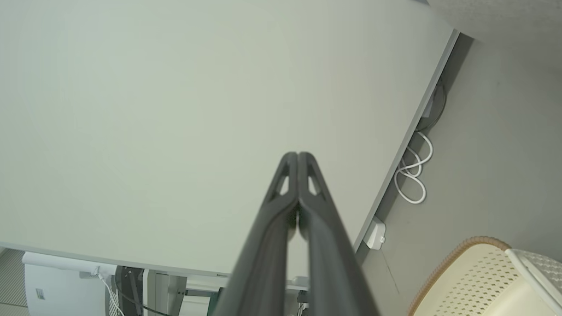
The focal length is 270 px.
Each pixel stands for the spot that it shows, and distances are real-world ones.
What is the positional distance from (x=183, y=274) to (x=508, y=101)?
1.03m

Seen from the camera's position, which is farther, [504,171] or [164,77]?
[164,77]

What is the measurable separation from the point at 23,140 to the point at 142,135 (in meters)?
0.29

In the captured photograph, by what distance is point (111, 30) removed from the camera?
569 millimetres

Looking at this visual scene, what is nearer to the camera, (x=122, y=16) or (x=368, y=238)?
(x=122, y=16)

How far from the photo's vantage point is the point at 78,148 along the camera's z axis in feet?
2.29

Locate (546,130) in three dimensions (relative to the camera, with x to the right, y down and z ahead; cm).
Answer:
(47.3, -4.7, 42.9)

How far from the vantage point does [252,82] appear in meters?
0.64

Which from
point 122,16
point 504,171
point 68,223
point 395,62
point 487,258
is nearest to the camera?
point 487,258

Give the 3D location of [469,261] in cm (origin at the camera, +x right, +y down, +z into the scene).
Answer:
(30.6, 17.0, 41.5)

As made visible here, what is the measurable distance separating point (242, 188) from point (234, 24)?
1.402ft

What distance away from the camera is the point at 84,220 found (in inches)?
31.71

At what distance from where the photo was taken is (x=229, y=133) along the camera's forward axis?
695 millimetres

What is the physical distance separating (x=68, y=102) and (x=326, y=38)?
24.25 inches

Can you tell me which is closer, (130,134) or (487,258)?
(487,258)

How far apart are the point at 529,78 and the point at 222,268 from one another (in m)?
0.98

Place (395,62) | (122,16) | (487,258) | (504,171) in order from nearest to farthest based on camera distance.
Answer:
(487,258) → (504,171) → (122,16) → (395,62)

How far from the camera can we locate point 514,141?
0.49 m

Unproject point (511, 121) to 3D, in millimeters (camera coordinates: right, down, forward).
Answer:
(466, -74, 496)

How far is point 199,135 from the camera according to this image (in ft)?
2.28

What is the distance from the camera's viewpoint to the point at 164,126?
0.68m

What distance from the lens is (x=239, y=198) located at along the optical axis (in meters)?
0.79

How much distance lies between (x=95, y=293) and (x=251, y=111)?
101.3cm
